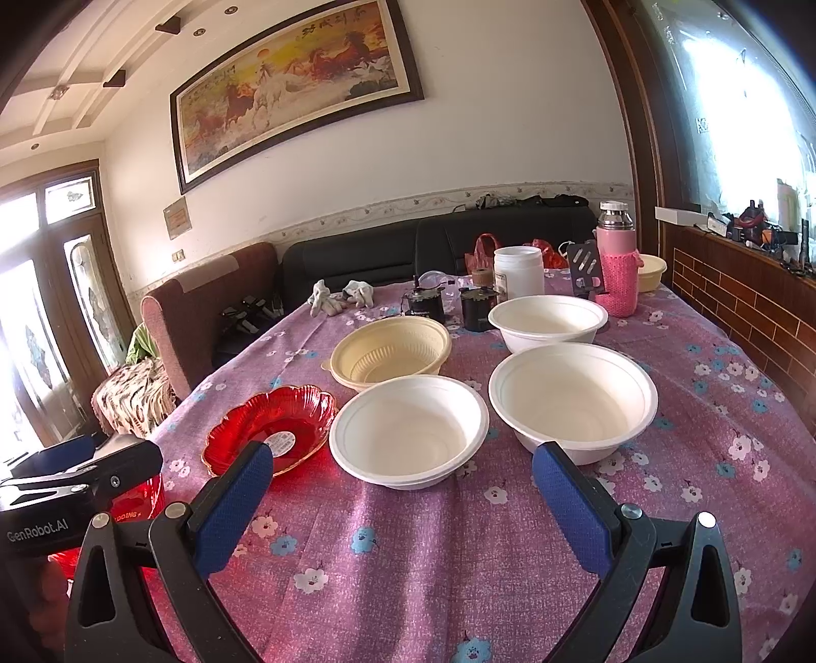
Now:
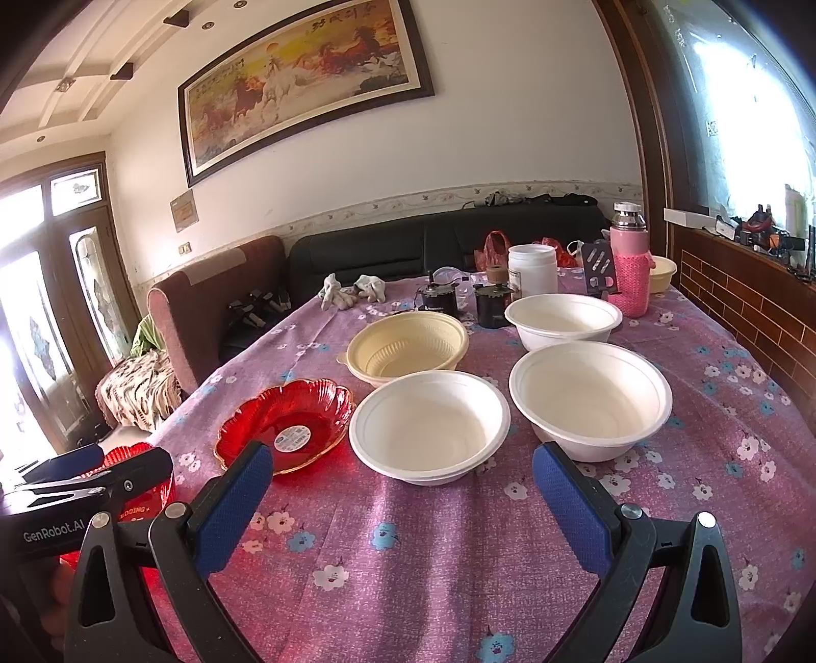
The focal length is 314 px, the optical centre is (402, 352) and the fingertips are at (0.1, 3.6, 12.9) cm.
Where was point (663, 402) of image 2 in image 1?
[649, 403]
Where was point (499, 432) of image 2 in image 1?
[477, 436]
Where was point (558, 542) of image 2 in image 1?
[538, 547]
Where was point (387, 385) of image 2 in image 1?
[367, 390]
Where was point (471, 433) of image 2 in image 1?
[451, 437]
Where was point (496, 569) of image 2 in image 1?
[474, 574]
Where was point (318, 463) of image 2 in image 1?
[302, 468]
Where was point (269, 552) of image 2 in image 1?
[252, 556]
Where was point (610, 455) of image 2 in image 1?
[595, 458]
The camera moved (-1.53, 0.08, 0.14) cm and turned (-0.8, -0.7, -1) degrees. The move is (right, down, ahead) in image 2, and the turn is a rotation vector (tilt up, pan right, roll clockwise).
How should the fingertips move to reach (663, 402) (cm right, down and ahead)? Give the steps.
Match in image 1: (649, 403)
Lens distortion: too large to triangulate
Depth ≈ 19.0 cm
Right of the camera ≈ 21.6 cm
Down from the camera ≈ 4.2 cm
From the fingertips = (right, down, depth) - fingertips = (21.6, 4.2, 19.0) - (0.1, 3.6, 12.9) = (21.5, 0.6, 6.1) cm
Is that point where the fingertips would close? no
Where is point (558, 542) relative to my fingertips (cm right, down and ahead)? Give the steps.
Match in image 1: (538, 547)
Lens distortion: too large to triangulate
Depth ≈ 16.7 cm
Right of the camera ≈ 10.7 cm
Down from the camera ≈ 13.1 cm
From the fingertips = (right, down, depth) - fingertips = (10.7, 13.1, 16.7) - (0.1, 3.6, 12.9) = (10.6, 9.5, 3.8) cm
Is that point where the fingertips would close? no
